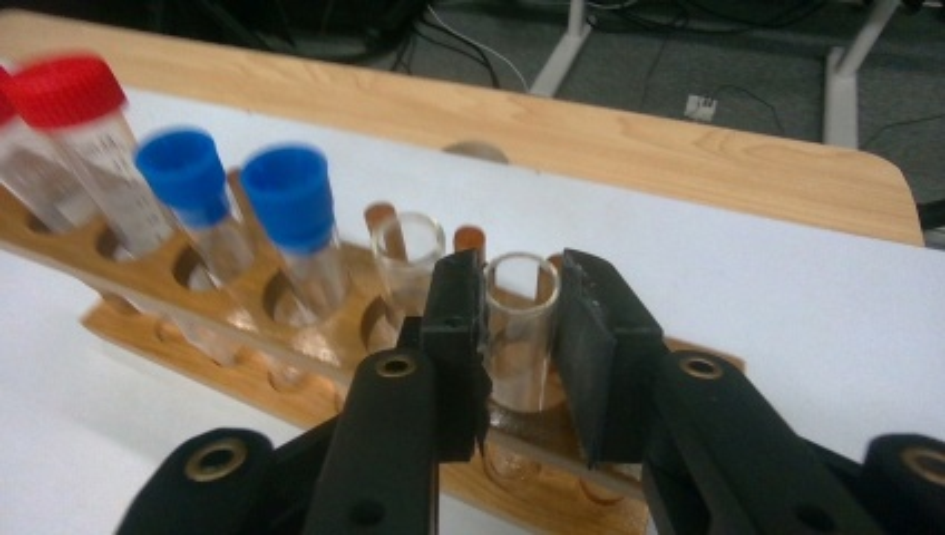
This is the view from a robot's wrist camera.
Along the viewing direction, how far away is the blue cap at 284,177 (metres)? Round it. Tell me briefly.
From the viewpoint of this photo, the blue cap at 284,177 is 0.09 metres away.
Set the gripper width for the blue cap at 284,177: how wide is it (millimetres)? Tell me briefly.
The width across the blue cap at 284,177 works out to 14 millimetres.
